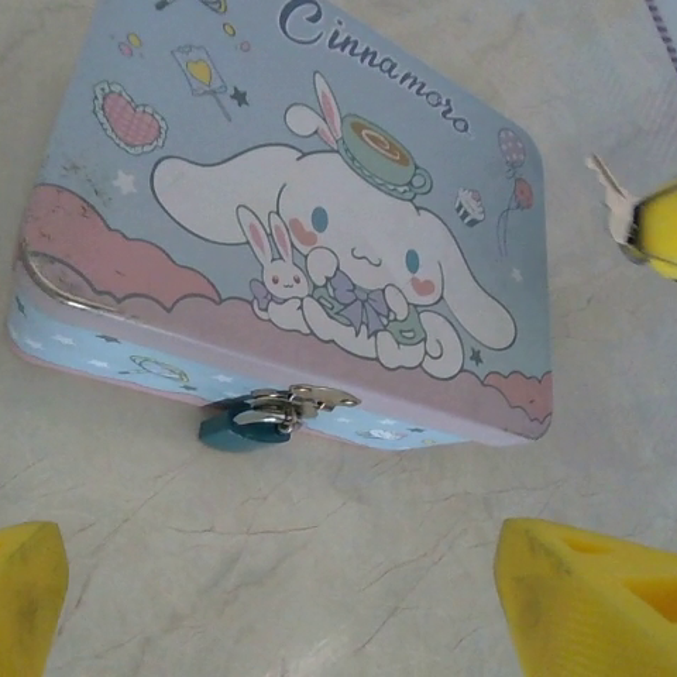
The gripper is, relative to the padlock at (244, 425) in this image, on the right.
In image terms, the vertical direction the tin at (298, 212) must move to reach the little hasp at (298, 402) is down.
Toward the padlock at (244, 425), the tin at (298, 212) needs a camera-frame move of 16 mm to the left, 63 mm down and 25 mm forward.
